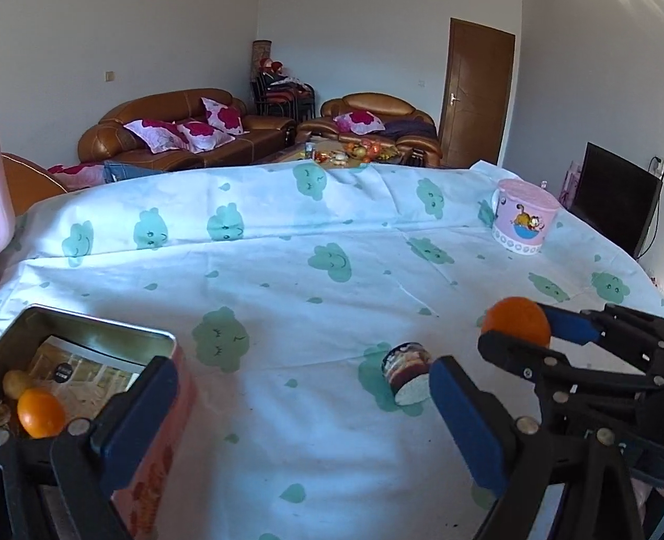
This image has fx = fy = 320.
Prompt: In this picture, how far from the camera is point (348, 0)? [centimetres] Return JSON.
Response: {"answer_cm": 310.0}

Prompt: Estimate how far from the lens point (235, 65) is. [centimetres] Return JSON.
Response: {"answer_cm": 333.3}

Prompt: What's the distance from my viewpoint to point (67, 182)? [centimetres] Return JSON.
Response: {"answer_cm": 93.3}

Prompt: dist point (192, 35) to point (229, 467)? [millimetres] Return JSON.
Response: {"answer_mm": 3741}

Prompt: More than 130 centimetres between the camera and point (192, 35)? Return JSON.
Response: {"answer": true}

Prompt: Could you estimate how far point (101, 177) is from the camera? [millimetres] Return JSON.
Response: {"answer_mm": 1079}

